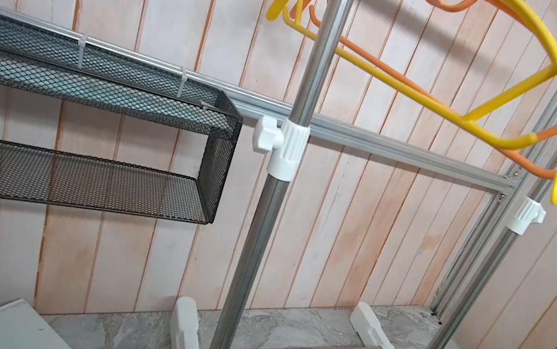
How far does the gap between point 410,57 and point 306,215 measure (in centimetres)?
32.5

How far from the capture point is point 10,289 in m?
0.549

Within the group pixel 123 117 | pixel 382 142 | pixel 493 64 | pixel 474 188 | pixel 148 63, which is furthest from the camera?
pixel 474 188

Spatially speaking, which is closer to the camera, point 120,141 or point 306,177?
point 120,141

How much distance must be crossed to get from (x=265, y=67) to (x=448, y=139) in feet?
1.348

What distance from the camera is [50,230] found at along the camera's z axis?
536 mm

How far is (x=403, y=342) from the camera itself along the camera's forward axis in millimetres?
736

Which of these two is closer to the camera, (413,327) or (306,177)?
(306,177)

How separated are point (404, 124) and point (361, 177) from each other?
0.405ft

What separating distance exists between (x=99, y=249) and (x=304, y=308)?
392 mm

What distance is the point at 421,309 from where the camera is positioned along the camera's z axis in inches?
34.27

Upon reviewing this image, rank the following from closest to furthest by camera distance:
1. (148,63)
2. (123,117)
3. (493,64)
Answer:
(148,63) < (123,117) < (493,64)

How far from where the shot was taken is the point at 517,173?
76.4 cm

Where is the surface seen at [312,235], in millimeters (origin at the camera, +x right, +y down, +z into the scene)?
(71, 112, 689)

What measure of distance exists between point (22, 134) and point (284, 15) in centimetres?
34.7

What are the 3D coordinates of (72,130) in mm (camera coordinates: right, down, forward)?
(-258, -52, 493)

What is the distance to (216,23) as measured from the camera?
486mm

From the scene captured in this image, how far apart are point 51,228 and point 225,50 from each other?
0.333m

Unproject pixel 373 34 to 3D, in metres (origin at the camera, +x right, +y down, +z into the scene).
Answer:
(0.155, -0.211, 0.556)

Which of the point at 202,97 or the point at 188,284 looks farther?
the point at 188,284

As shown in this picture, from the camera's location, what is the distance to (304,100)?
0.303 m

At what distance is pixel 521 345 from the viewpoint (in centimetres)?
72.9

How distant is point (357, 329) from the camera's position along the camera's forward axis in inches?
28.25
